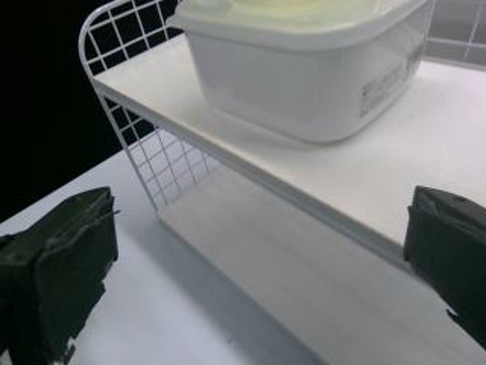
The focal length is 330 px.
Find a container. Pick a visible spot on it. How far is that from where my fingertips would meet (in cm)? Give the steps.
Where the fingertips would meet: at (257, 201), depth ≈ 11.2 cm
Container: at (307, 63), depth ≈ 14.2 cm
Ahead = object depth − fingertip depth = 14.2 − 11.2 = 3.0 cm
Right of the fingertips ≈ 2.4 cm
Down from the fingertips ≈ -5.8 cm
Total distance = √(ahead² + right² + down²) = √(3.0² + 2.4² + (-5.8)²) = 7.0 cm
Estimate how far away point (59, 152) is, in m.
1.02
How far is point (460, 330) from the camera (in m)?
0.27
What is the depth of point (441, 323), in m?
0.27
